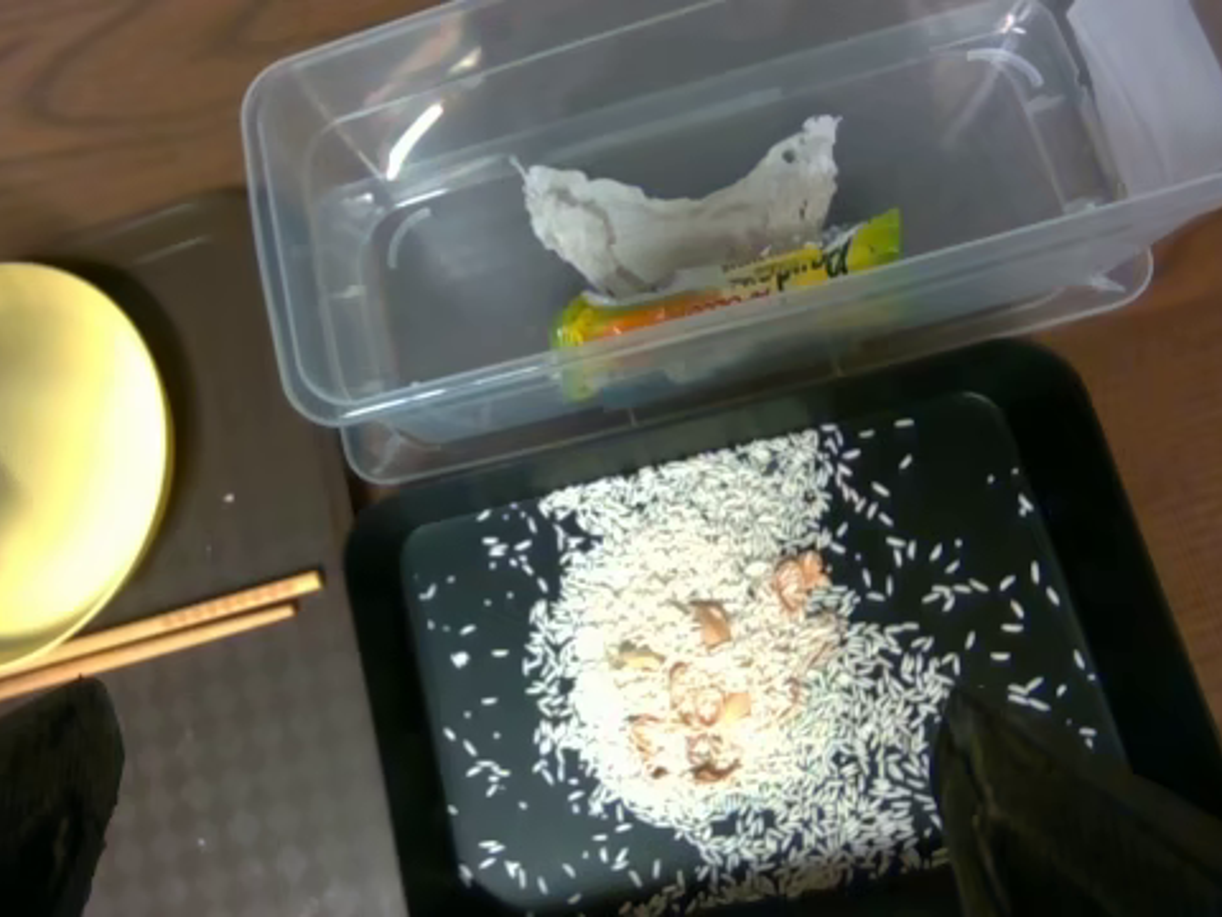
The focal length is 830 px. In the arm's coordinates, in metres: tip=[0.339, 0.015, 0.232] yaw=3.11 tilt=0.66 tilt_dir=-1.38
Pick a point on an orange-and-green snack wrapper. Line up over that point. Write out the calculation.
Orange-and-green snack wrapper: at (729, 276)
Spot straight below the gripper: (619, 668)
Error right in the picture ≈ 0.045 m
Error up in the picture ≈ 0.145 m
Picture right, in the arm's axes = (cos(yaw), sin(yaw)) = (cos(3.11), sin(3.11)) = (-1.000, 0.032)
Picture up, in the arm's axes = (-sin(yaw), cos(yaw)) = (-0.032, -1.000)
Move = error right · picture right + error up · picture up = 0.045 · (-1.000, 0.032) + 0.145 · (-0.032, -1.000) = (-0.050, -0.144) m
Target = tip + move = (0.339, 0.015) + (-0.050, -0.144) = (0.289, -0.129) m
Length of the move = √((-0.050)² + (-0.144)²) = 0.152 m
Lined up already (within 0.02 m)? 0.152 ≥ 0.02, so no
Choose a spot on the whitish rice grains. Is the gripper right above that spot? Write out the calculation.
Whitish rice grains: at (698, 635)
Spot straight below the gripper: (619, 668)
Error right in the picture ≈ 0.031 m
Error up in the picture ≈ 0.013 m
Picture right, in the arm's axes = (cos(yaw), sin(yaw)) = (cos(3.11), sin(3.11)) = (-1.000, 0.032)
Picture up, in the arm's axes = (-sin(yaw), cos(yaw)) = (-0.032, -1.000)
Move = error right · picture right + error up · picture up = 0.031 · (-1.000, 0.032) + 0.013 · (-0.032, -1.000) = (-0.031, -0.012) m
Target = tip + move = (0.339, 0.015) + (-0.031, -0.012) = (0.308, 0.003) m
Length of the move = √((-0.031)² + (-0.012)²) = 0.033 m
Lined up (within 0.02 m)? 0.033 ≥ 0.02, so no
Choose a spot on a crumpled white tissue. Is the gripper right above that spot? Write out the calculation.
Crumpled white tissue: at (663, 217)
Spot straight below the gripper: (619, 668)
Error right in the picture ≈ 0.021 m
Error up in the picture ≈ 0.177 m
Picture right, in the arm's axes = (cos(yaw), sin(yaw)) = (cos(3.11), sin(3.11)) = (-1.000, 0.032)
Picture up, in the arm's axes = (-sin(yaw), cos(yaw)) = (-0.032, -1.000)
Move = error right · picture right + error up · picture up = 0.021 · (-1.000, 0.032) + 0.177 · (-0.032, -1.000) = (-0.027, -0.176) m
Target = tip + move = (0.339, 0.015) + (-0.027, -0.176) = (0.312, -0.161) m
Length of the move = √((-0.027)² + (-0.176)²) = 0.178 m
Lined up (within 0.02 m)? 0.178 ≥ 0.02, so no
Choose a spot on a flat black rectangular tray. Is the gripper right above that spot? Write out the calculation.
Flat black rectangular tray: at (1055, 459)
Spot straight below the gripper: (619, 668)
Error right in the picture ≈ 0.162 m
Error up in the picture ≈ 0.077 m
Picture right, in the arm's axes = (cos(yaw), sin(yaw)) = (cos(3.11), sin(3.11)) = (-1.000, 0.032)
Picture up, in the arm's axes = (-sin(yaw), cos(yaw)) = (-0.032, -1.000)
Move = error right · picture right + error up · picture up = 0.162 · (-1.000, 0.032) + 0.077 · (-0.032, -1.000) = (-0.164, -0.072) m
Target = tip + move = (0.339, 0.015) + (-0.164, -0.072) = (0.175, -0.057) m
Length of the move = √((-0.164)² + (-0.072)²) = 0.179 m
Lined up (within 0.02 m)? 0.179 ≥ 0.02, so no
